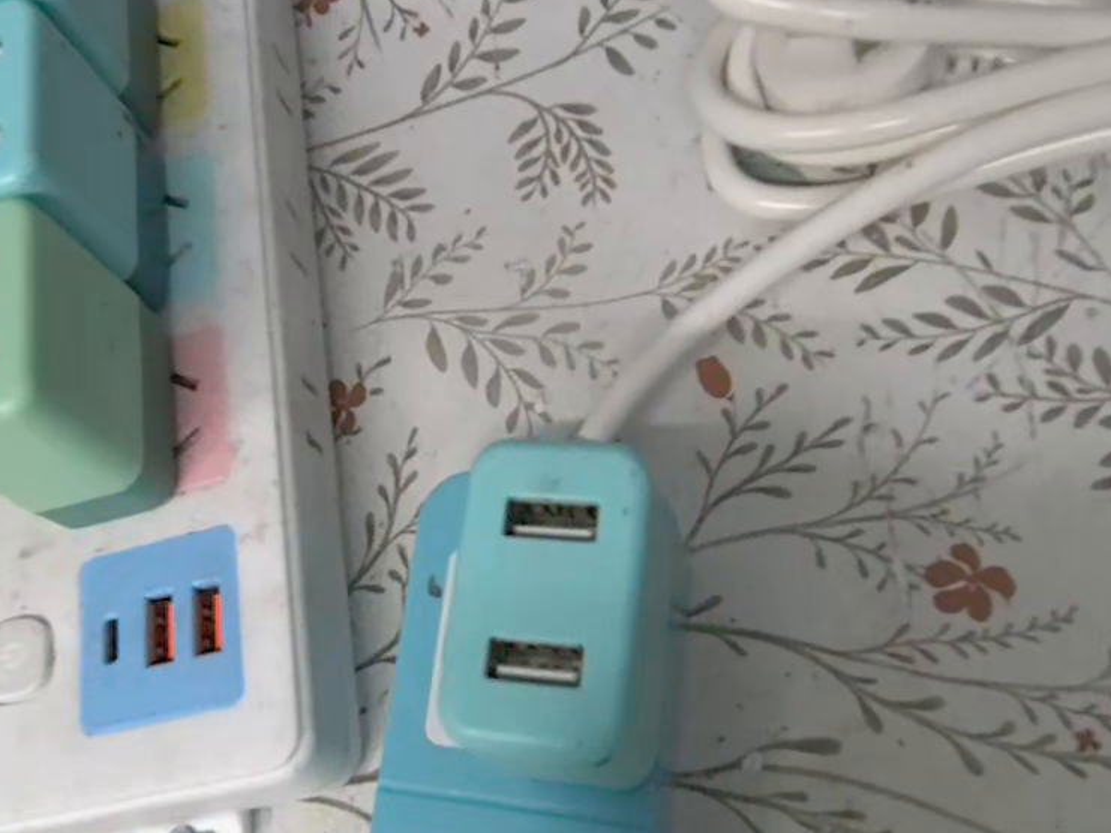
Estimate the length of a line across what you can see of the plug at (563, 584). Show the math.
Real span ≈ 4.2 cm
Endpoints: (545, 778), (577, 441)
Span in pixels = √((577 - 545)² + (778 - 441)²) = 339 px
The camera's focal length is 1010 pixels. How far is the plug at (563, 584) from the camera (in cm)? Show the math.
Distance from the camera = focal length · real span / span in pixels = 1010 · 4.2 / 339 = 12.5 cm
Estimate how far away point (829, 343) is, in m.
0.213
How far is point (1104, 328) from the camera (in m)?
0.201
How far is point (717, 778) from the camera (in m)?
0.194
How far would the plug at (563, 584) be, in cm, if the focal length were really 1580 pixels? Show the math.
Distance from the camera = focal length · real span / span in pixels = 1580 · 4.2 / 339 = 19.6 cm
